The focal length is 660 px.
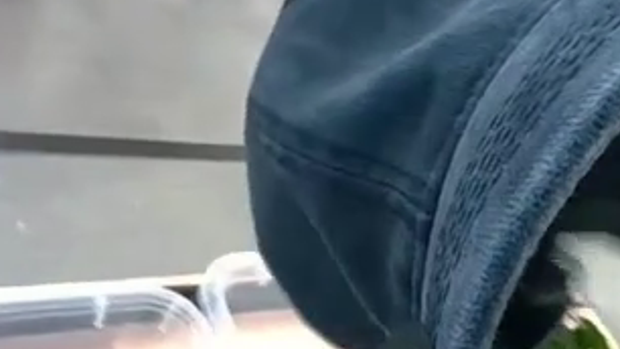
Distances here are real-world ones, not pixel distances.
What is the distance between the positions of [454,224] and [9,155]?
181.7 centimetres

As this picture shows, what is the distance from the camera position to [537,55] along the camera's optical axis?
9.6 centimetres

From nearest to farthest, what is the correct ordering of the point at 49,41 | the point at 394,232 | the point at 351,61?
the point at 394,232 < the point at 351,61 < the point at 49,41

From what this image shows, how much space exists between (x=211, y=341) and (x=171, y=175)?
1.585 meters

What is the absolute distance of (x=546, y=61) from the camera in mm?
94

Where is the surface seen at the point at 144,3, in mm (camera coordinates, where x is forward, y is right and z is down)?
(2550, -588, -615)

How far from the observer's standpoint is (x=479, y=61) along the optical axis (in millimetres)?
110

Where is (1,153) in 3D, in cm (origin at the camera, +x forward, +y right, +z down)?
(173.5, -75.6, -4.6)

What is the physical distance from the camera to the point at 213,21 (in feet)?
8.762

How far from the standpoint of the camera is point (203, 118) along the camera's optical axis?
220.5cm

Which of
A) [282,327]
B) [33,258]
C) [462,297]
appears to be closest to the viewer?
[462,297]

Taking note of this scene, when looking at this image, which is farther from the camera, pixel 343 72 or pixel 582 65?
pixel 343 72

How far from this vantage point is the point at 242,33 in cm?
270.2

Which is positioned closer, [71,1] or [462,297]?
[462,297]

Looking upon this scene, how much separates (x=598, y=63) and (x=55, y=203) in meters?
1.731

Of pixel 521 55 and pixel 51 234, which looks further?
pixel 51 234

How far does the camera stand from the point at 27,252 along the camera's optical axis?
154.1 cm

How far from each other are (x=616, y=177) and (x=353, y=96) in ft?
0.258

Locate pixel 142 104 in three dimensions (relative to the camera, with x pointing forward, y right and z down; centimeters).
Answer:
(212.3, -50.4, -20.8)

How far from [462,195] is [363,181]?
0.031 meters

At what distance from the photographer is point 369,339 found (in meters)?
0.128

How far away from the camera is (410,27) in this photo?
13.4 cm

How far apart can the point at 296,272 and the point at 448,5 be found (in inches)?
2.51
